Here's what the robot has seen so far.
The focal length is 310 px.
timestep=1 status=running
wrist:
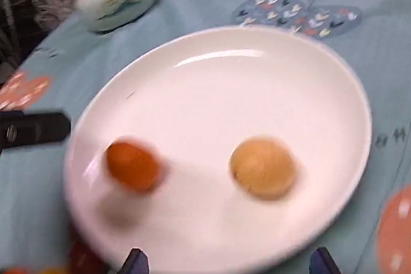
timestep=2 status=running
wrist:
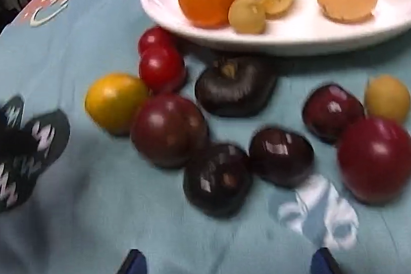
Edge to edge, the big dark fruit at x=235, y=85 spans 4.6cm.
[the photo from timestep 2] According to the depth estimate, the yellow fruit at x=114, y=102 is 16.9cm from the camera.
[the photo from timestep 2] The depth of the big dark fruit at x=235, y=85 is 16.7cm.
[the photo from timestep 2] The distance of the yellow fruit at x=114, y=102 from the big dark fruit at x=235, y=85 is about 7.1cm.
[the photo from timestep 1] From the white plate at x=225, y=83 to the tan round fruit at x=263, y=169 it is 13.0cm.
